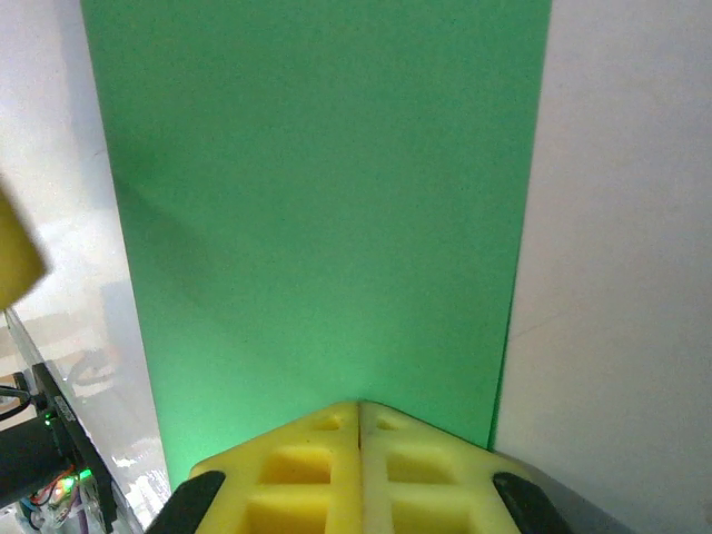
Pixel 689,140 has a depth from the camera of 1.8 inches.
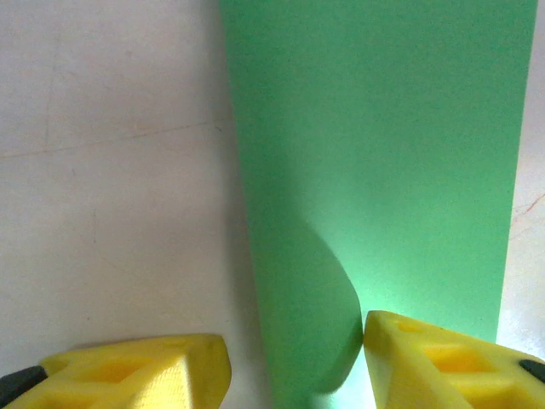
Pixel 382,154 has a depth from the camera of 3.1 inches.
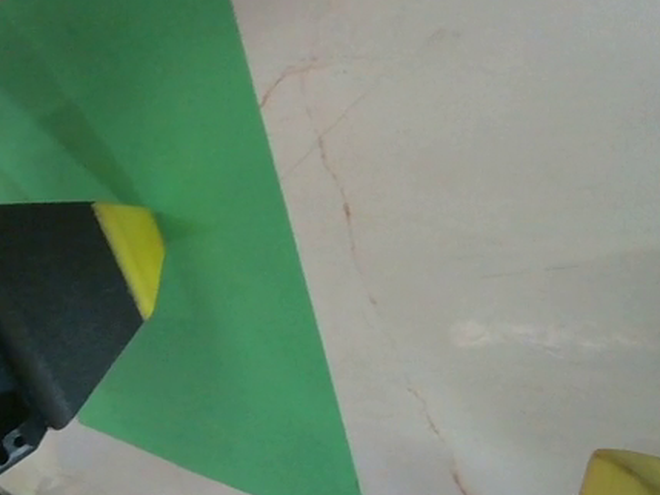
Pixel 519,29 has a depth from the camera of 4.2 inches.
